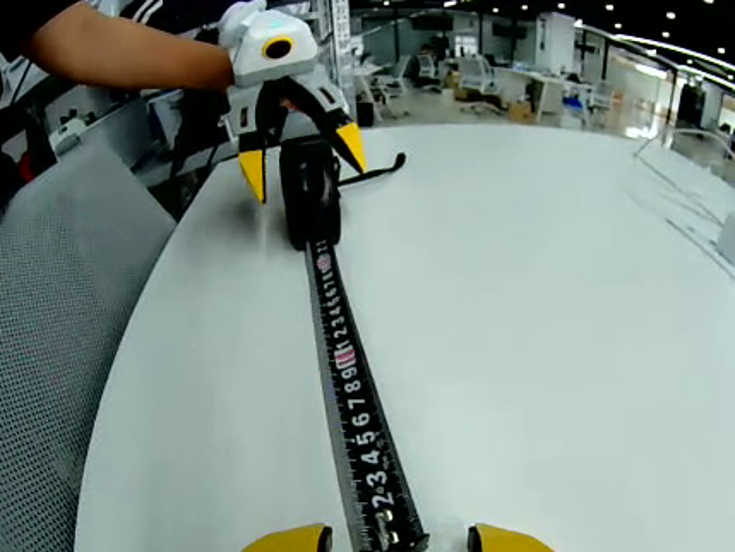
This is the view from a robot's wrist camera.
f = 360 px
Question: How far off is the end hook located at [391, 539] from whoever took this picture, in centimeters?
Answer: Approximately 9.7 cm.

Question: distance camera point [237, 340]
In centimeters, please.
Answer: Approximately 22.7 cm.

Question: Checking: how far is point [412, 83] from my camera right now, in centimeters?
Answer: Approximately 488.8 cm.

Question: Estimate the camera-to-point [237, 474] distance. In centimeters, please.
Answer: Approximately 15.1 cm.

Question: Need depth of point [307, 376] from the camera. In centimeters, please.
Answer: Approximately 19.7 cm.

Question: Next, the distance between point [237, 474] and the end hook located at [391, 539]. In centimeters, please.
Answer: Approximately 9.1 cm.

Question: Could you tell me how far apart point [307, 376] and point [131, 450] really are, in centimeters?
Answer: Approximately 12.0 cm.

